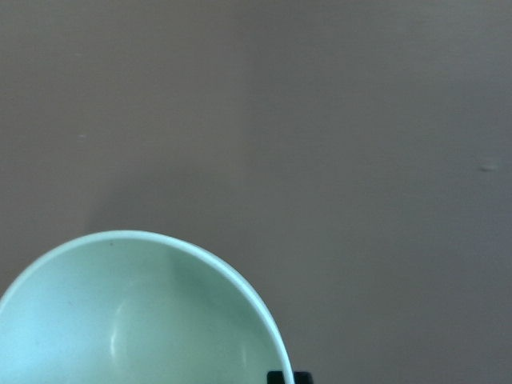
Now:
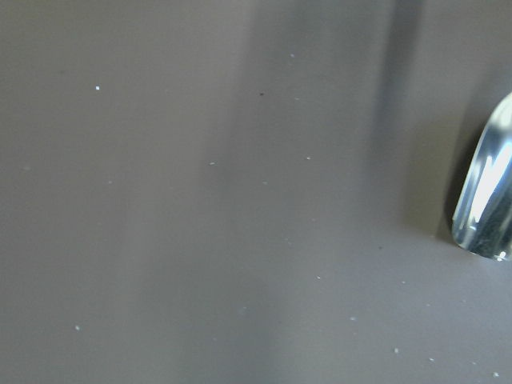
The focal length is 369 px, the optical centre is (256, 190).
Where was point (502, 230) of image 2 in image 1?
out of view
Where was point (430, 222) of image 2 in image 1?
out of view
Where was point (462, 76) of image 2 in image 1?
out of view
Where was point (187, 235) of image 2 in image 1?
out of view
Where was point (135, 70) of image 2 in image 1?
out of view
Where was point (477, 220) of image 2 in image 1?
out of view
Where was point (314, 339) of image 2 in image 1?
out of view
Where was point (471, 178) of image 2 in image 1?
out of view
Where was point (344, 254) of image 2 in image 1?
out of view
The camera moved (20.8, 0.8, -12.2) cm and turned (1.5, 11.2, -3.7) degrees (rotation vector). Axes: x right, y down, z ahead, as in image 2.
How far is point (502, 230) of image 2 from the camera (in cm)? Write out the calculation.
Same point in image 1: out of view, so can't triangulate
Depth by eye: about 29.4 cm
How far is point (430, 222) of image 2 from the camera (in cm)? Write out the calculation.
Same point in image 1: out of view, so can't triangulate
Depth by eye: about 31.3 cm
